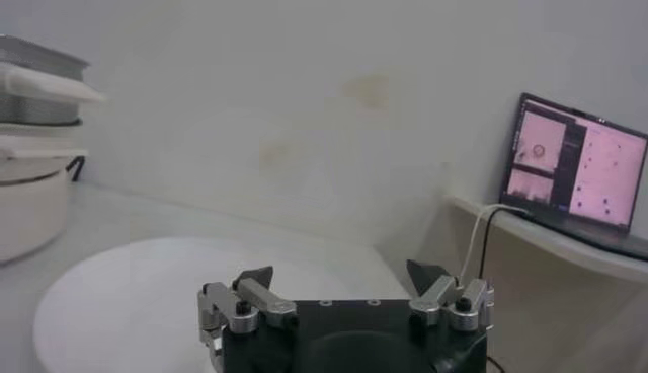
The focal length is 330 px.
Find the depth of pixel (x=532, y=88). 75.0 centimetres.
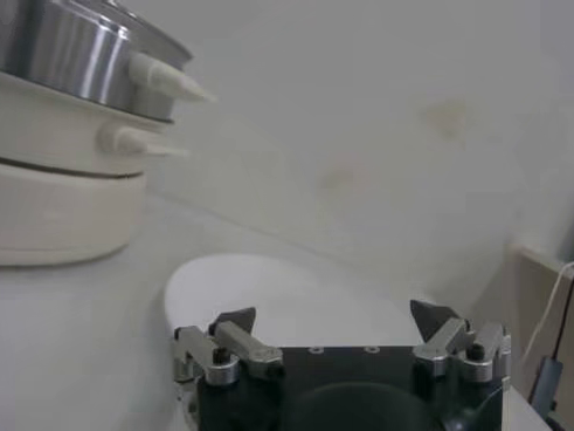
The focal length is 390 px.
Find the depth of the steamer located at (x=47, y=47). 28.1 centimetres.
